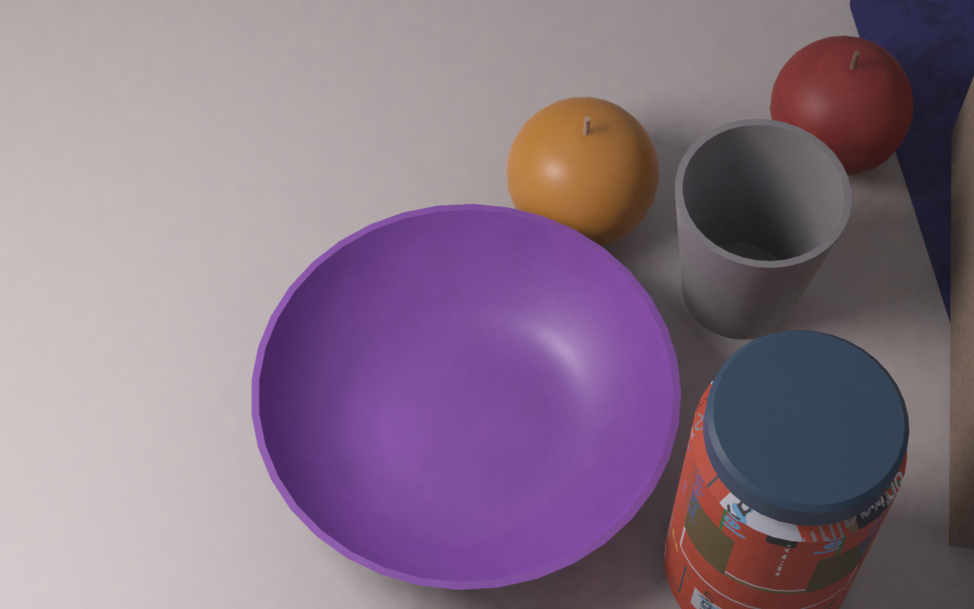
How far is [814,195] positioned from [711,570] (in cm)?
17.3

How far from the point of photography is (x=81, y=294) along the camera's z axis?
786 mm

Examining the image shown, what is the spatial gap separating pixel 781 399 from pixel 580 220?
0.172m

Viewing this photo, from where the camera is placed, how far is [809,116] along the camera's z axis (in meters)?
0.774

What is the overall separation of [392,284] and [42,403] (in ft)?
0.502

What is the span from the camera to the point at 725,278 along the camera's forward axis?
2.366ft

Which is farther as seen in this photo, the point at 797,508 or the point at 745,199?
the point at 745,199

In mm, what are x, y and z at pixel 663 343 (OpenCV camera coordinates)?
(70, 16, 729)

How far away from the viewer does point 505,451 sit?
0.746m

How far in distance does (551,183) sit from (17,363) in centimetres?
23.6

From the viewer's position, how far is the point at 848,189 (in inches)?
28.34

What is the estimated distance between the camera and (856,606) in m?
0.718

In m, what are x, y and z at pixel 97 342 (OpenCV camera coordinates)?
(-0.164, 0.016, 0.774)

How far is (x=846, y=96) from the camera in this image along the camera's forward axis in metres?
0.769

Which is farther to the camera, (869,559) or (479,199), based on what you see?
(479,199)

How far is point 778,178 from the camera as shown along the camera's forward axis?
75.7 centimetres

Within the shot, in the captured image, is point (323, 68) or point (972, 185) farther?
point (323, 68)
